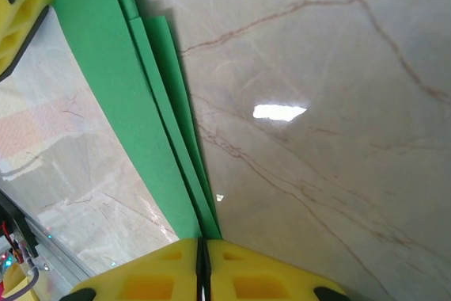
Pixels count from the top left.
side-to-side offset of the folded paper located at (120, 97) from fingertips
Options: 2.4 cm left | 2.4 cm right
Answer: 2.4 cm left
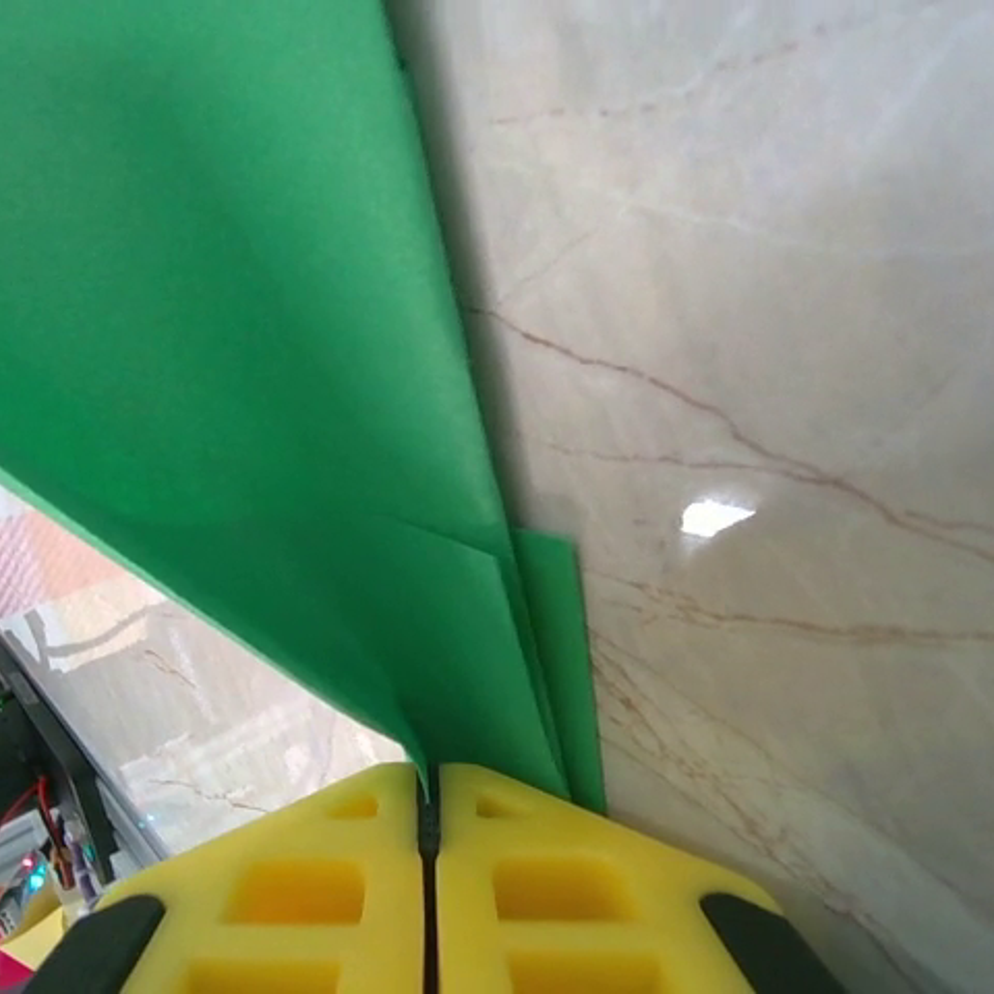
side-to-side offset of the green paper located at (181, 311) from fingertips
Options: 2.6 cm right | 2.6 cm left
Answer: 2.6 cm left
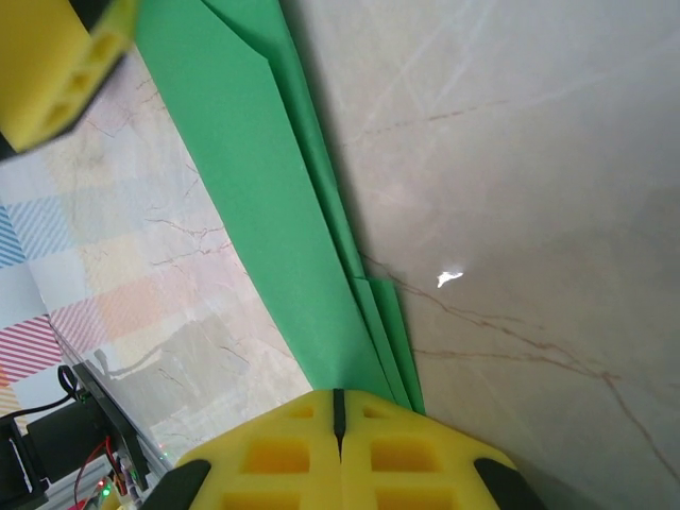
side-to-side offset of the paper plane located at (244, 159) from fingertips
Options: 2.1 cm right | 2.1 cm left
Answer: 2.1 cm left
